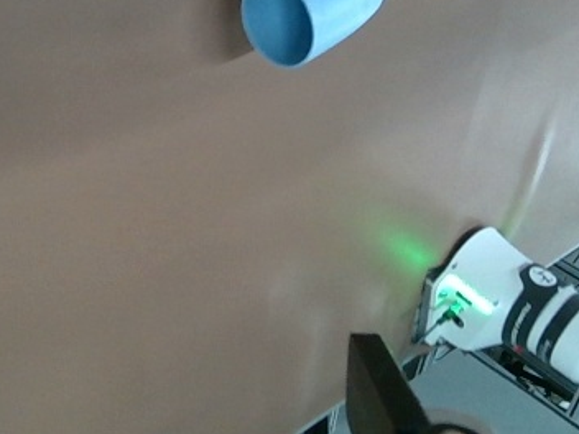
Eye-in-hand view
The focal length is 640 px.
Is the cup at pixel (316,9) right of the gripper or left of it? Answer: right
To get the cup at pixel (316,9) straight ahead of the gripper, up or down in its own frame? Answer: up
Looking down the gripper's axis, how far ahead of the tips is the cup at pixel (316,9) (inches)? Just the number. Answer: 12.6
